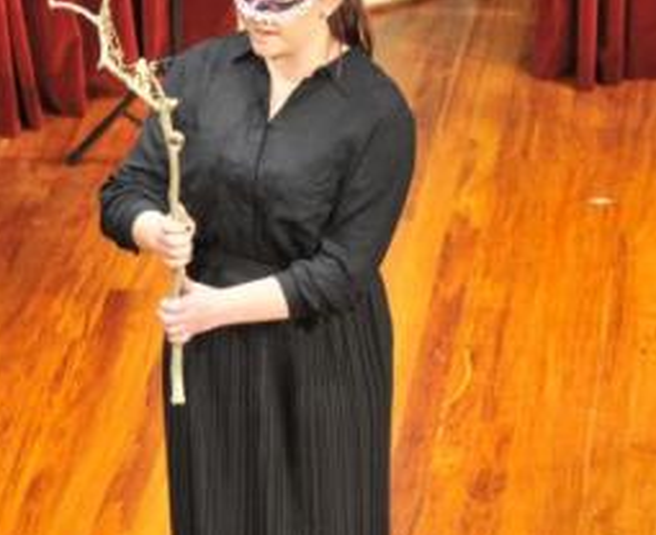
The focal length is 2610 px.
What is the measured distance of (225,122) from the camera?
11.6 feet

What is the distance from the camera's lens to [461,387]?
5.22 m

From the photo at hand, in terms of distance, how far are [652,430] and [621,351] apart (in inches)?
14.1

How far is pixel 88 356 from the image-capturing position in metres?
5.40

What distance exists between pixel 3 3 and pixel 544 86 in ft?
4.75

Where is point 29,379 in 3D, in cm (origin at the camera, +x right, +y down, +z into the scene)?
(-60, 22, 530)

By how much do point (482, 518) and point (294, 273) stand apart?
136cm

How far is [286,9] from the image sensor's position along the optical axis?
344 centimetres

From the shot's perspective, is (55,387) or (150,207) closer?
(150,207)

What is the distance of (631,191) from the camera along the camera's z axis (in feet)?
20.2

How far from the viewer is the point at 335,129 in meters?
3.51

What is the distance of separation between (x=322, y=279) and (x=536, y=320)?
206 centimetres

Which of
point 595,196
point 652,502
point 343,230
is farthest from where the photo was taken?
point 595,196

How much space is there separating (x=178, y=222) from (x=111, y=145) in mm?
3195

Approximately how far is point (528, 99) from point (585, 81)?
0.17 meters

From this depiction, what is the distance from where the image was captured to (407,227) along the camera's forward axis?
5.98m

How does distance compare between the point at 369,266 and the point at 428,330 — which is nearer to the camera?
the point at 369,266

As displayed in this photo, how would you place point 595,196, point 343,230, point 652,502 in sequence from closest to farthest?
point 343,230 → point 652,502 → point 595,196

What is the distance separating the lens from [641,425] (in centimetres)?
505

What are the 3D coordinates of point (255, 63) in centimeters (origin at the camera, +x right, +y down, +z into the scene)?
(-10, -28, 358)

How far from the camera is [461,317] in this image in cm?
553

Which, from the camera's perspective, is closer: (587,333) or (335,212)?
(335,212)

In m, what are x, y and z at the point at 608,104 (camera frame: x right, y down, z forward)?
(0.73, -0.42, 6.77)
